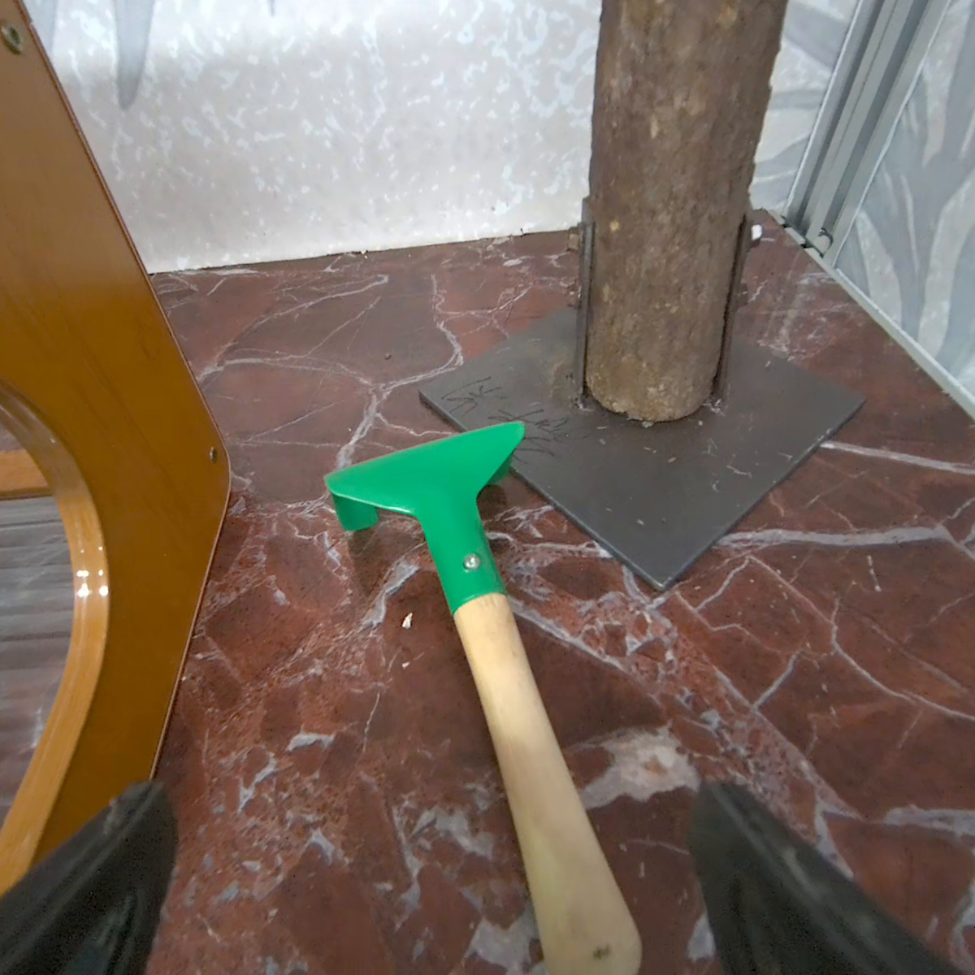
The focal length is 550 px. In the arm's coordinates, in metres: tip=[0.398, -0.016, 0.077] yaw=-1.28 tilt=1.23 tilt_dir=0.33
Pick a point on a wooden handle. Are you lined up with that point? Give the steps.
Wooden handle: pixel (590, 936)
Spot straight below the gripper: (458, 892)
Offset right in the picture ≈ 0.030 m
Offset up in the picture ≈ -0.011 m
Picture right, in the arm's axes = (cos(yaw), sin(yaw)) = (cos(-1.28), sin(-1.28)) = (0.287, -0.958)
Picture up, in the arm's axes = (-sin(yaw), cos(yaw)) = (0.958, 0.287)
Move = offset right * picture right + offset up * picture up = 0.030 * (0.287, -0.958) + (-0.011) * (0.958, 0.287) = (-0.002, -0.032) m
New position = tip + move = (0.398, -0.016) + (-0.002, -0.032) = (0.396, -0.048) m
Distance to move = sqrt((-0.002)^2 + (-0.032)^2) = 0.032 m
Lined up (within 0.02 m)? 0.032 >= 0.02, so no
